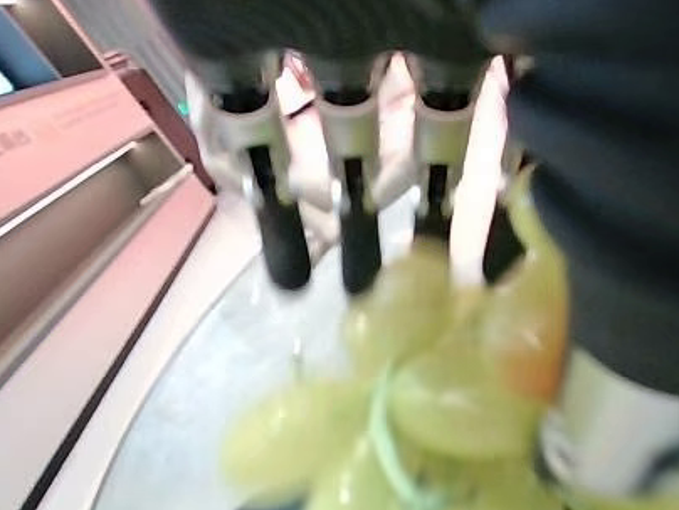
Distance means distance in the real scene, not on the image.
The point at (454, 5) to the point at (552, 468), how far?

82 millimeters

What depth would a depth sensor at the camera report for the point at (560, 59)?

54 millimeters

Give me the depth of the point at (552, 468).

96 millimeters

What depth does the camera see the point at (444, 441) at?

116 millimeters

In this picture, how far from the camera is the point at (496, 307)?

113 millimeters

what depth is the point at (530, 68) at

58 millimeters

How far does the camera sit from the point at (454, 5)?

66 millimeters

